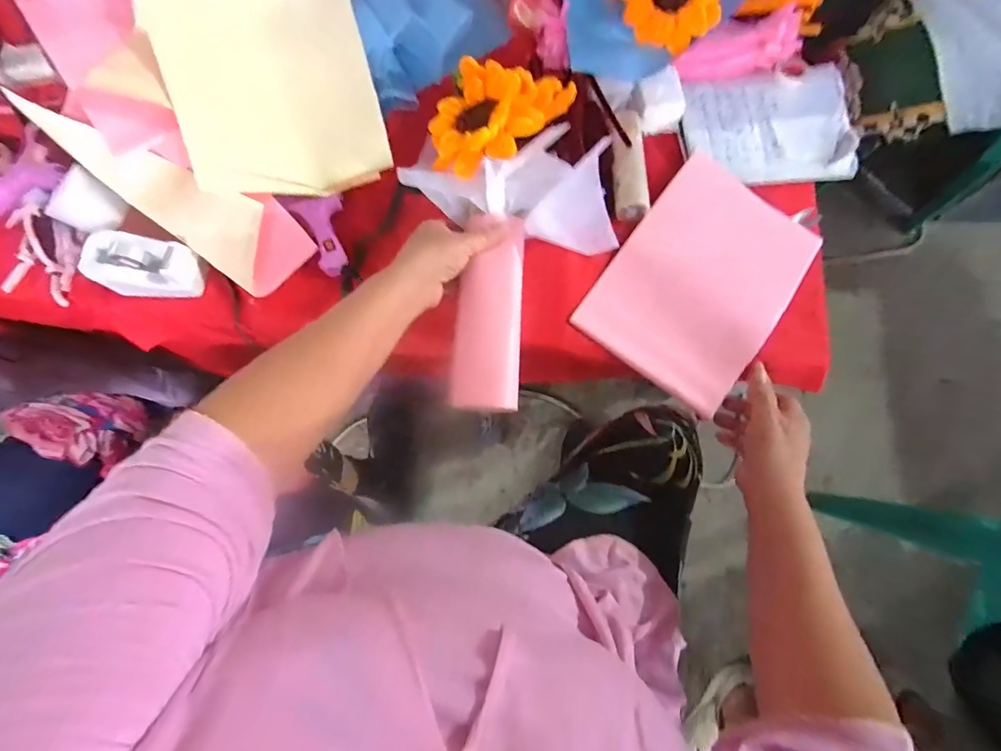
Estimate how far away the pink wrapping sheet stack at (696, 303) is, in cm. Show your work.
Edges: (763, 199), (639, 373)
Real size ≈ 24.3 cm
Apparent size = √((763 - 639)² + (373 - 199)²) = 214 px
Focal length ≈ 440 px
Depth = focal length × real size / apparent size = 440 × 24.3 / 214 = 50.0 cm
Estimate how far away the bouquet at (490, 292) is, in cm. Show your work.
Edges: (483, 62), (515, 411)
Real size ≈ 33.9 cm
Apparent size = √((515 - 483)² + (411 - 62)²) = 350 px
Depth = focal length × real size / apparent size = 440 × 33.9 / 350 = 42.6 cm
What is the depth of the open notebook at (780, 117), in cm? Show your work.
Edges: (683, 135), (859, 136)
Real size ≈ 20.7 cm
Apparent size = √((859 - 683)² + (136 - 135)²) = 176 px
Depth = focal length × real size / apparent size = 440 × 20.7 / 176 = 51.8 cm
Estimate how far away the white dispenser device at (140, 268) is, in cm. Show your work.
Edges: (79, 255), (204, 279)
Real size ≈ 13.2 cm
Apparent size = √((204 - 79)² + (279 - 255)²) = 127 px
Depth = focal length × real size / apparent size = 440 × 13.2 / 127 = 45.7 cm
